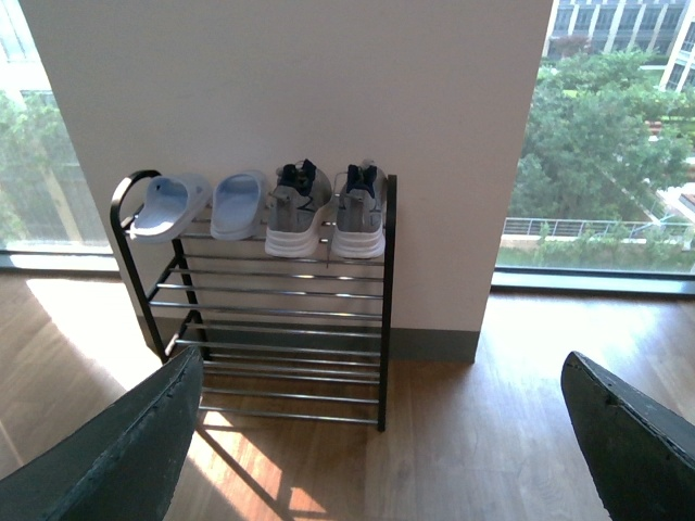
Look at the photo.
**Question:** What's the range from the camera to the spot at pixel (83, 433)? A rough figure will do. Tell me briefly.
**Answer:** Estimated at 7 cm.

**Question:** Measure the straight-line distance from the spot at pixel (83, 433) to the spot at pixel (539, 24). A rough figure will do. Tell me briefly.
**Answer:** Around 80 cm.

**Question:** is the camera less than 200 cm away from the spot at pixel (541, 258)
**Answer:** Yes

